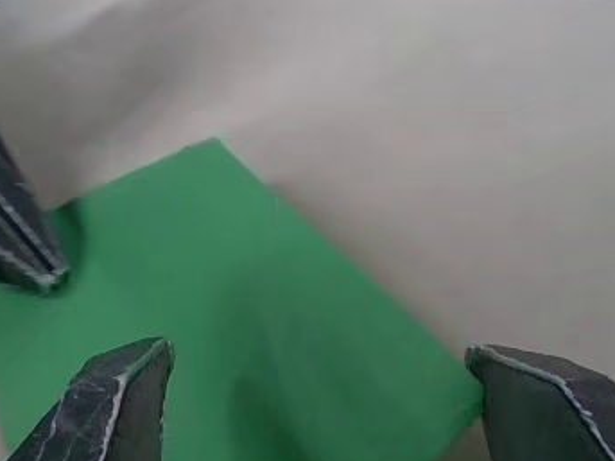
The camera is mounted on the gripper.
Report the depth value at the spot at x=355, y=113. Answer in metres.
Roughly 0.155 metres from the viewpoint.

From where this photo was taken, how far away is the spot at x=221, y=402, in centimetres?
Around 11.1 centimetres.

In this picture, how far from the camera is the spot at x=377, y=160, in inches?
Approximately 5.7 inches.

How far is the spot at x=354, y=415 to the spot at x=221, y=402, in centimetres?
I get 2.3 centimetres.

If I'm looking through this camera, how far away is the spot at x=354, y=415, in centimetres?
The camera is 10.1 centimetres from the spot at x=354, y=415.

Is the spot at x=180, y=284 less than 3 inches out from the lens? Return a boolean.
false

